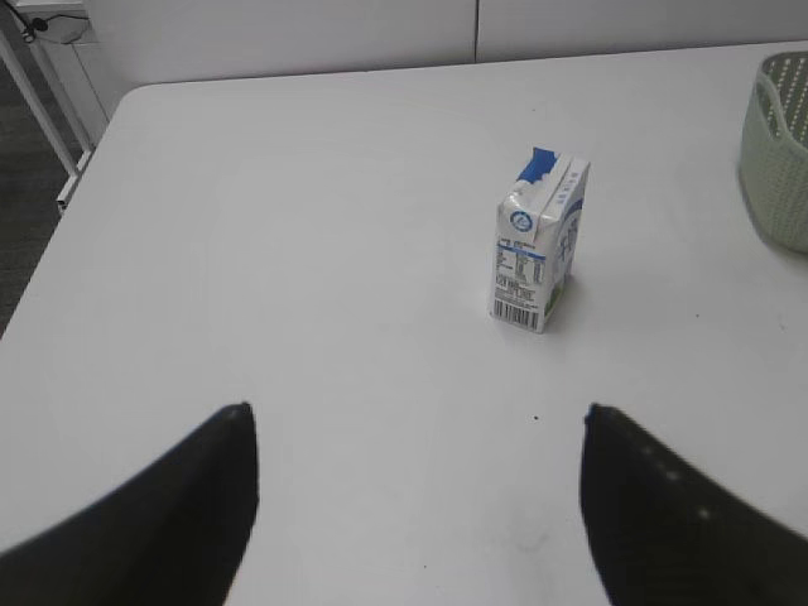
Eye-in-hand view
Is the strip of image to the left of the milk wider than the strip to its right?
Yes.
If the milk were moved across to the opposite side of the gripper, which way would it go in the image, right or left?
Left.
